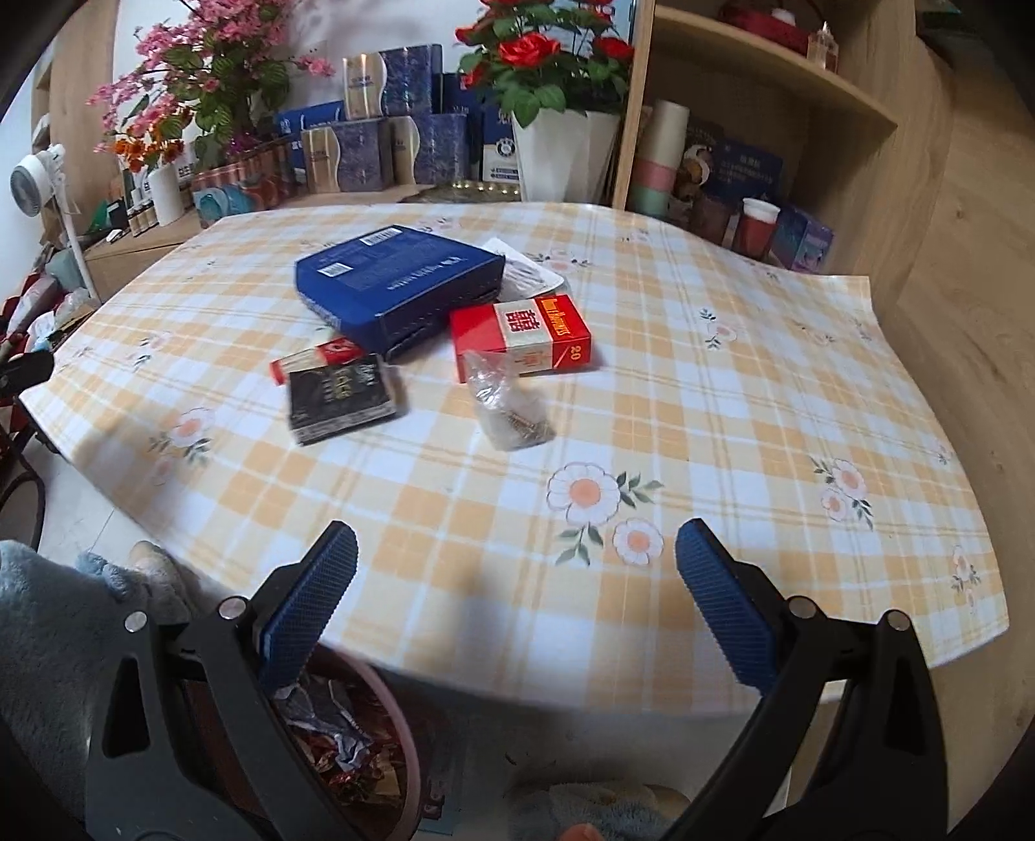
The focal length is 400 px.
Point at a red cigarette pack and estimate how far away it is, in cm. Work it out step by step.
Location: (541, 334)
Endpoints: (454, 346), (587, 328)
Size in pixels = sqrt((587 - 454)**2 + (346 - 328)**2) = 134 px
Physical size ~ 8.8 cm
Depth = focal length * physical size / size in pixels = 400 * 8.8 / 134 = 26.3 cm
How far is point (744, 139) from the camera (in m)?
0.60
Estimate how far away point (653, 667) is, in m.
0.14
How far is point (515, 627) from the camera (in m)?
0.15
